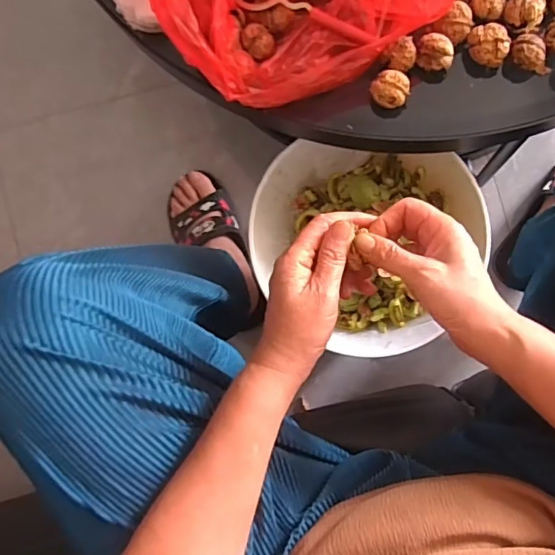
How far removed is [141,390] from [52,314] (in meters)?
0.08

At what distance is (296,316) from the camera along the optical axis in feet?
1.23

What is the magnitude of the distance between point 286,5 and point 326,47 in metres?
0.06

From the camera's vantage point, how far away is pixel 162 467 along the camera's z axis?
1.299ft

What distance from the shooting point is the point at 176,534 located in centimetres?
34.4

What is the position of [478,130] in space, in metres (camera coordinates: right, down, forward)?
(0.224, -0.162, 0.530)

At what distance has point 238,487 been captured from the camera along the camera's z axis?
1.182 feet

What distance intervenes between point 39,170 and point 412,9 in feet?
2.45

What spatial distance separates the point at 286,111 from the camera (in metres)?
0.54

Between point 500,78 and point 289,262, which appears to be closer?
point 289,262

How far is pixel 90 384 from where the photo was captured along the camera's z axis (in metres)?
0.38

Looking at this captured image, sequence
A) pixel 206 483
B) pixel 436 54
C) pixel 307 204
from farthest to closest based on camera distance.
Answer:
pixel 307 204 → pixel 436 54 → pixel 206 483

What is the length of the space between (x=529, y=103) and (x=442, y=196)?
14.3 centimetres

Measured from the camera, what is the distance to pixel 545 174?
0.82 meters

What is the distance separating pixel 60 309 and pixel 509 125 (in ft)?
1.51

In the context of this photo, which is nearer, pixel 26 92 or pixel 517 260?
pixel 517 260

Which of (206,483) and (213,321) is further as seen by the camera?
(213,321)

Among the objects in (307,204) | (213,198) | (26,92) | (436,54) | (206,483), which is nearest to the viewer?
(206,483)

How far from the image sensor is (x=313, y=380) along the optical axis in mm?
849

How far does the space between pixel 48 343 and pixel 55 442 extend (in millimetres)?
67

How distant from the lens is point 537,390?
333mm

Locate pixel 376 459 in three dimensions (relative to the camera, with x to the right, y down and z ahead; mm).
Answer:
(90, 161, 445)

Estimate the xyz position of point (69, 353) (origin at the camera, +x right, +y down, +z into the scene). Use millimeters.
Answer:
(-135, 51, 377)
